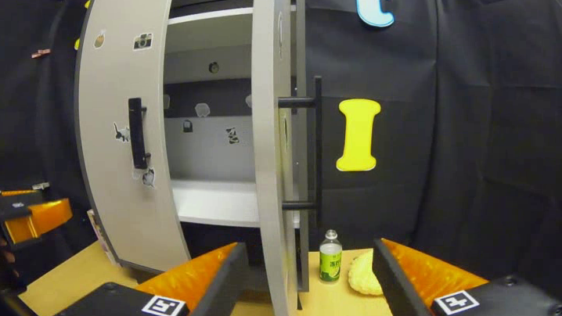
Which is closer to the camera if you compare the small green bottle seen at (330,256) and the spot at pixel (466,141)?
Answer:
The small green bottle seen at (330,256).
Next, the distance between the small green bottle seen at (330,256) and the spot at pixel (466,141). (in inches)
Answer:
26.5 in.
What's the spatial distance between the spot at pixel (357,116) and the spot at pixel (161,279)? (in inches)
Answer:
34.6 in.
